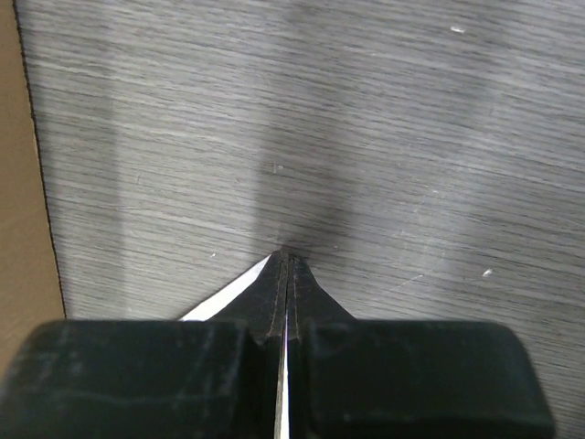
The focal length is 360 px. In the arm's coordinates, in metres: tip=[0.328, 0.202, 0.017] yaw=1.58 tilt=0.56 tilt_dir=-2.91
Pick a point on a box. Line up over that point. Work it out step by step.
Box: pixel (31, 301)
Where the gripper would land: (288, 259)
Offset right in the picture ≈ -0.110 m
Offset up in the picture ≈ -0.019 m
Picture right, in the arm's axes = (cos(yaw), sin(yaw)) = (cos(1.58), sin(1.58)) = (-0.009, 1.000)
Picture up, in the arm's axes = (-sin(yaw), cos(yaw)) = (-1.000, -0.009)
Move = offset right × picture right + offset up × picture up = -0.110 × (-0.009, 1.000) + (-0.019) × (-1.000, -0.009) = (0.020, -0.110) m
Goal = tip + move = (0.328, 0.202) + (0.020, -0.110) = (0.348, 0.092) m
Length of the move = √(0.020² + (-0.110)²) = 0.112 m
Already lined up (within 0.02 m)? 0.112 ≥ 0.02, so no
